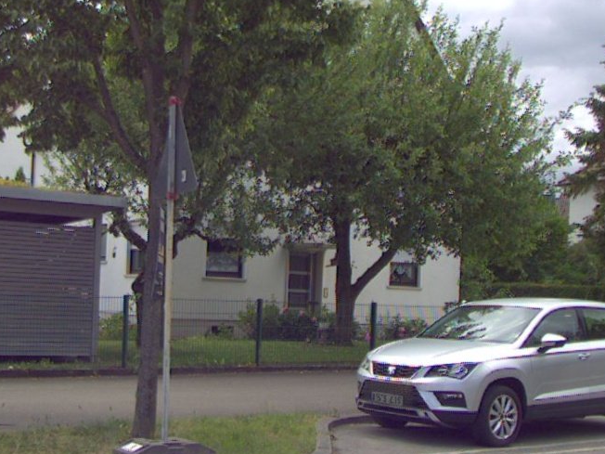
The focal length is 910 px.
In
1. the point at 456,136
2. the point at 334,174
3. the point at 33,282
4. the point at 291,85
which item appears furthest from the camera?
the point at 456,136

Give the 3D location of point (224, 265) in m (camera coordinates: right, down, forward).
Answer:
(-2.06, 0.96, 23.61)

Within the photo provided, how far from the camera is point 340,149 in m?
17.2

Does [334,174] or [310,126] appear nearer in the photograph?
[310,126]

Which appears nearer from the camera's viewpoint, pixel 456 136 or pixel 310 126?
pixel 310 126

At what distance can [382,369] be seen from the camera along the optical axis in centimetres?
1047

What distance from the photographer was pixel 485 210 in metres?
19.2

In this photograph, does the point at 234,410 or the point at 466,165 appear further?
the point at 466,165

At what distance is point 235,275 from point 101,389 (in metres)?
12.4

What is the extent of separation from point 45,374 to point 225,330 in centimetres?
933

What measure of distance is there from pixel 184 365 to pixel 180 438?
6998mm

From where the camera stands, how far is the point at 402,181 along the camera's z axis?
18.0m

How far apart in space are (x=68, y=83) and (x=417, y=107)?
915 cm

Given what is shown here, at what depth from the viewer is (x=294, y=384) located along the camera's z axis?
1331cm

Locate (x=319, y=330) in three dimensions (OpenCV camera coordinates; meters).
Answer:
(0.33, 2.17, 20.12)

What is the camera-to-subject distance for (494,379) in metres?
10.6

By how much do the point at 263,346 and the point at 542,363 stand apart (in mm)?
6797

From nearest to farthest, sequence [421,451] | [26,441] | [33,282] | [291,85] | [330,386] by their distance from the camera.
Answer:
[26,441] → [291,85] → [421,451] → [330,386] → [33,282]

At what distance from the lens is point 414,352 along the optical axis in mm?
10484

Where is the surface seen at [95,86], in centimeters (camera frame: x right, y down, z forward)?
(-200, -130, 870)

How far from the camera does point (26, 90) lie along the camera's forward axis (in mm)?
8259

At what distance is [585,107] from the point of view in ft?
113

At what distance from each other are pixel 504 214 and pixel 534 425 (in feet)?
27.6
